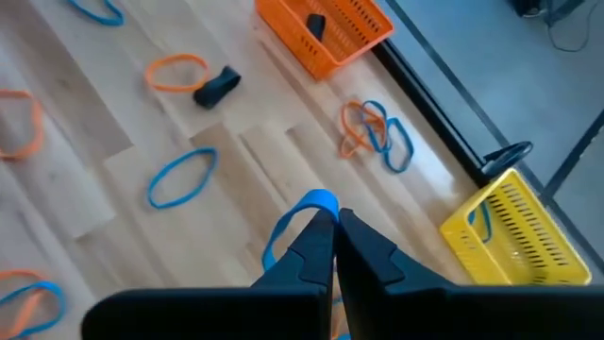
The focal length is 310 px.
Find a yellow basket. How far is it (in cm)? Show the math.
Pixel: (527, 255)
Edges: (474, 280), (554, 222)
Apparent span = √((554 - 474)² + (280 - 222)²) = 99 px
Physical span ≈ 11.8 cm
Depth = focal length · physical span / apparent span = 310 · 11.8 / 99 = 36.9 cm
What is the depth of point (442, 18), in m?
1.931
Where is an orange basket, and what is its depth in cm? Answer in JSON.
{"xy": [357, 25], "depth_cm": 39.7}
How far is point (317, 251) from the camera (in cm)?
7.1
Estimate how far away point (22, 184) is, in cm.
24.8
